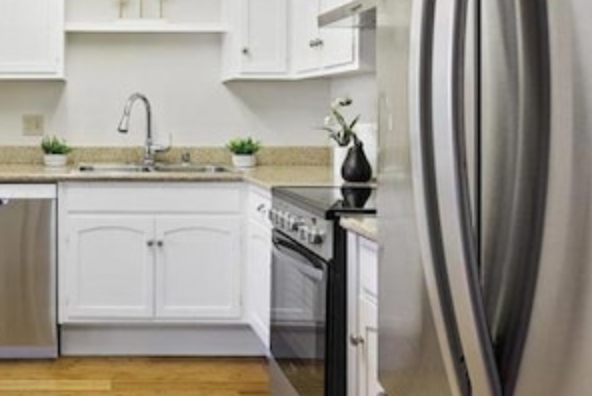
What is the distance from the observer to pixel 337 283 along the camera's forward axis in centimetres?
222

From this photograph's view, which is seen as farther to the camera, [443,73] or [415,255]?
[415,255]

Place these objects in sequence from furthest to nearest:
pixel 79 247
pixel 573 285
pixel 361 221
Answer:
pixel 79 247
pixel 361 221
pixel 573 285

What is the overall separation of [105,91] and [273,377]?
1.96 metres

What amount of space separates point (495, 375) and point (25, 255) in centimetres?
305

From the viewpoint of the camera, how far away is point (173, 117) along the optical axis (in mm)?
4181

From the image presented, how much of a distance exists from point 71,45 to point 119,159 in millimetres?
714

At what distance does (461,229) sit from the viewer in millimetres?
771

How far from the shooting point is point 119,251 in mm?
3589

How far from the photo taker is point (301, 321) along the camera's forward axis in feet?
8.32

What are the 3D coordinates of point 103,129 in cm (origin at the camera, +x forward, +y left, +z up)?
(411, 111, 39)

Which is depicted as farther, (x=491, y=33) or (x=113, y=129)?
(x=113, y=129)

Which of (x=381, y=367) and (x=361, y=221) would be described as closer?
(x=381, y=367)

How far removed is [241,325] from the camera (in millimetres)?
3782

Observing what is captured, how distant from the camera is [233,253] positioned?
12.2ft

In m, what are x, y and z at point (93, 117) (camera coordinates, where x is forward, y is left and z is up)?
(4.08, 1.16, 0.46)

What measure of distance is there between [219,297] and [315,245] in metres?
1.45

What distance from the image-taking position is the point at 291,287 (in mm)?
2660

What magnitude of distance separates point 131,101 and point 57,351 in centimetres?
138

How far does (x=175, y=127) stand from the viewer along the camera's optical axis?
165 inches

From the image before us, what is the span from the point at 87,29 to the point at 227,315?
1.67 m

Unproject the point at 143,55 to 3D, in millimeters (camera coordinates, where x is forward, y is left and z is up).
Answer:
(4103, 876, 820)

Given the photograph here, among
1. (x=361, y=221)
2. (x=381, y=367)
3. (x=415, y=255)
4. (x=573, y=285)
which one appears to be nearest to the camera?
(x=573, y=285)
